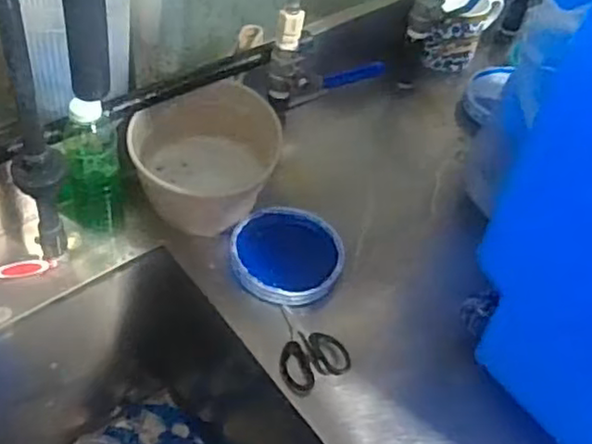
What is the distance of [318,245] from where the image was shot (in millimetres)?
755

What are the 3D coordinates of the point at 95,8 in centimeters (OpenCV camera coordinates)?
(-9.5, -10.2, 29.5)

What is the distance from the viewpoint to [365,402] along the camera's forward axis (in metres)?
0.665

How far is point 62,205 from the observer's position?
720 mm

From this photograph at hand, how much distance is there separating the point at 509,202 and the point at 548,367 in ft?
0.470

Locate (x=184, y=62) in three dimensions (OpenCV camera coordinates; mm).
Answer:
(-157, -223, 884)

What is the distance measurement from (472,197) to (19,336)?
61.5cm

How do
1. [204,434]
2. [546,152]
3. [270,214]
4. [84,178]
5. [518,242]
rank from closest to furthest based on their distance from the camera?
[546,152], [518,242], [84,178], [270,214], [204,434]

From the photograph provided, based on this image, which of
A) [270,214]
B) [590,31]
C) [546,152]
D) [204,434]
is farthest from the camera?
[204,434]

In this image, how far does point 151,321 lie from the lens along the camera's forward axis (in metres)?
0.976

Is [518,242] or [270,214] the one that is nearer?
[518,242]

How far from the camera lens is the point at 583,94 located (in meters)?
0.477

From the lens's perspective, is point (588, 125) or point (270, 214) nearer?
point (588, 125)

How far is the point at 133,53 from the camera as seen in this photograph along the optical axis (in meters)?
0.806

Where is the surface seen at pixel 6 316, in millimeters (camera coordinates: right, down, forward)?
(-303, 98, 649)

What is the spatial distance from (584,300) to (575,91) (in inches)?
6.31

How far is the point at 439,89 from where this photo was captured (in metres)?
1.037

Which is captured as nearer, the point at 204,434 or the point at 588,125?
the point at 588,125

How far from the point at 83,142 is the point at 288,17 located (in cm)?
26.1

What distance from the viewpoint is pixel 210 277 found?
72.1cm

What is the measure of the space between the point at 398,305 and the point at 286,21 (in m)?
0.412

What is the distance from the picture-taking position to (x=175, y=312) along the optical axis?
3.241 ft

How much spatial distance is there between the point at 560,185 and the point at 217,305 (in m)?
0.364
